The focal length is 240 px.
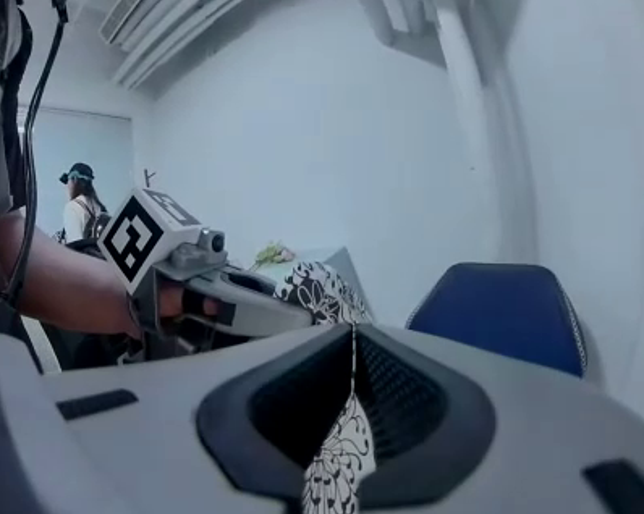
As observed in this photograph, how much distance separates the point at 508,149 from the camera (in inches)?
38.36

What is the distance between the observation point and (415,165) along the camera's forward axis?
4.558ft

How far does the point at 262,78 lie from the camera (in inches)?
67.20

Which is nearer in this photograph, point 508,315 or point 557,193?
point 508,315

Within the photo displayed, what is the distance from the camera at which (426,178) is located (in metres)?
1.379

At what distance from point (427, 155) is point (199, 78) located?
8.074ft

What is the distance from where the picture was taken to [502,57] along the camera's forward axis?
0.683 meters

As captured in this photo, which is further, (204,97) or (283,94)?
(204,97)

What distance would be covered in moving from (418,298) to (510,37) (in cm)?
156.1

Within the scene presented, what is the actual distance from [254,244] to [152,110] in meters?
2.434

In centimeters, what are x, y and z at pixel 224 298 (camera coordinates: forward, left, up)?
(16.8, 6.8, -3.0)

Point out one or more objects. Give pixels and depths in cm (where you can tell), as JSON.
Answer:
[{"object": "chair", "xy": [500, 312], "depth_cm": 54.1}, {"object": "cloth", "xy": [335, 477]}]

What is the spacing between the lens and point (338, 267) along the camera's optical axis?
1.612 metres

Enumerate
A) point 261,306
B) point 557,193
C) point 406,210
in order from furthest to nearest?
1. point 406,210
2. point 557,193
3. point 261,306

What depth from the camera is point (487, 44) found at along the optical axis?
77.2cm

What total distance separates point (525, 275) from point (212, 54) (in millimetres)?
3049

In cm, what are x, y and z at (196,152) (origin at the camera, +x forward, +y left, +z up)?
(223.9, 131.9, 102.2)

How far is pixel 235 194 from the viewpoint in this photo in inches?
82.91
